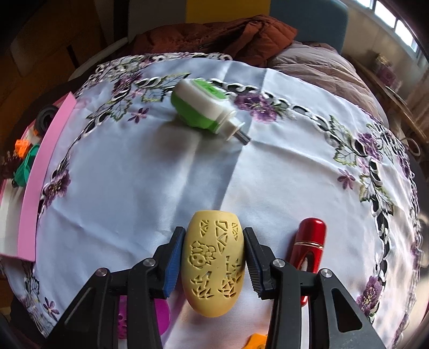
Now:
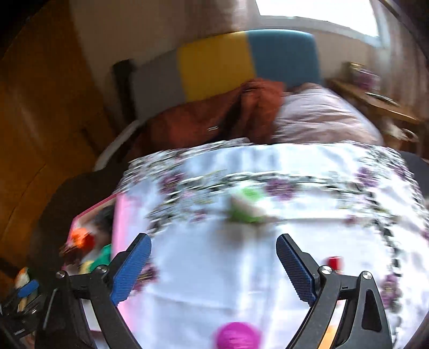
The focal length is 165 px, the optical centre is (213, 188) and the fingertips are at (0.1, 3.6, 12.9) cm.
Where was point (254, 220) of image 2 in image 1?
[207, 126]
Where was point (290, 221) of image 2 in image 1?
[262, 147]
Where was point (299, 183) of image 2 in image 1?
[286, 109]
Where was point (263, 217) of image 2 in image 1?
[222, 125]
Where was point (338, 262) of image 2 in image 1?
[318, 229]
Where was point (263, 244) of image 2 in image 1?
[210, 163]
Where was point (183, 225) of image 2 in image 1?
[116, 125]
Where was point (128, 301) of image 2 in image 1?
[38, 219]
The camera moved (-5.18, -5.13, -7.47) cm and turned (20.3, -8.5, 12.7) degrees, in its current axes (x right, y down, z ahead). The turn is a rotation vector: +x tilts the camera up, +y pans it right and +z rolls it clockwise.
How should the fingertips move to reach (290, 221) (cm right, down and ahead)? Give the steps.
Match in image 1: (262, 147)
Lens distortion: too large to triangulate
Depth by eye ~ 23.6 cm
Right of the camera ~ 12.2 cm
Down from the camera ~ 5.2 cm
Offset = (right, down, depth) - fingertips = (12.2, 5.2, 23.6) - (0.1, 3.6, 12.9) = (12.1, 1.6, 10.7) cm
Between the fingers? no
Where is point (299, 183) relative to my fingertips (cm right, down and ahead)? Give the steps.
Match in image 1: (286, 109)
Lens distortion: too large to triangulate
Depth by eye ~ 28.1 cm
Right of the camera ~ 16.1 cm
Down from the camera ~ -0.8 cm
Offset = (right, down, depth) - fingertips = (16.1, -0.8, 28.1) - (0.1, 3.6, 12.9) = (16.0, -4.4, 15.2) cm
Between the fingers? no
